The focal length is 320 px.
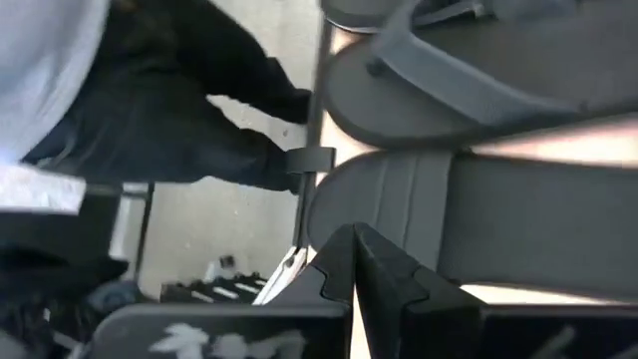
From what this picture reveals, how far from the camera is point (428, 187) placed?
0.21 metres

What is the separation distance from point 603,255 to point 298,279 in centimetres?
22.0

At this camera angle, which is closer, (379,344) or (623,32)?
(379,344)

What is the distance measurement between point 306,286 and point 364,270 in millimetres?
27

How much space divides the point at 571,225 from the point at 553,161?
4.5cm

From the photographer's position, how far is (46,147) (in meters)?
0.43

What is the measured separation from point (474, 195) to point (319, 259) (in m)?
0.20

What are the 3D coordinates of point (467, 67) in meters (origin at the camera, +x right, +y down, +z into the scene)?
(0.107, -0.083, 0.234)

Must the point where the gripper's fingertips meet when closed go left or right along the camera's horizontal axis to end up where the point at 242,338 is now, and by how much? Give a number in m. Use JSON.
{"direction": "left", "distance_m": 0.019}

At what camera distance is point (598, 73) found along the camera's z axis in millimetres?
210

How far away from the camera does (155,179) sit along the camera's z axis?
556 millimetres

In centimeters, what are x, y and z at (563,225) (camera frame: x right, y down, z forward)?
(15.8, 2.9, 20.8)

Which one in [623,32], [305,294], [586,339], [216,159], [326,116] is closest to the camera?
[586,339]

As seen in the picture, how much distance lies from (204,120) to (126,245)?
4.055 ft

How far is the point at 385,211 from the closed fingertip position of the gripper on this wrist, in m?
0.12

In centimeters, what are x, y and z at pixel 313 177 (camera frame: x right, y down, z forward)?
(-0.7, -0.5, 32.3)

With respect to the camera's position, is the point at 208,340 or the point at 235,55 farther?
the point at 235,55

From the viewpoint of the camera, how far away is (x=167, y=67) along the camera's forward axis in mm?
530

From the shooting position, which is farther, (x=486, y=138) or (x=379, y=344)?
(x=486, y=138)

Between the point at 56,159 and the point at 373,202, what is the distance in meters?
0.47

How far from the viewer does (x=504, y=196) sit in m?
0.23

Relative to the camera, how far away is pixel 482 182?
0.23 m

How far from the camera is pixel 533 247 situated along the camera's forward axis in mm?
214

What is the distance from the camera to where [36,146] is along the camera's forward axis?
1.387 ft

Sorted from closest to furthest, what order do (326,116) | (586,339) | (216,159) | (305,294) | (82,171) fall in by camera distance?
(586,339) < (305,294) < (326,116) < (82,171) < (216,159)

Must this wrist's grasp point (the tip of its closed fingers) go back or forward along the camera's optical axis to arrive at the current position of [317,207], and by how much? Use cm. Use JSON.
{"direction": "forward", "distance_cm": 15.8}

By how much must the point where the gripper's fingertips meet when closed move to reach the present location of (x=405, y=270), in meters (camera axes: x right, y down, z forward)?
(0.008, 0.001, -0.039)
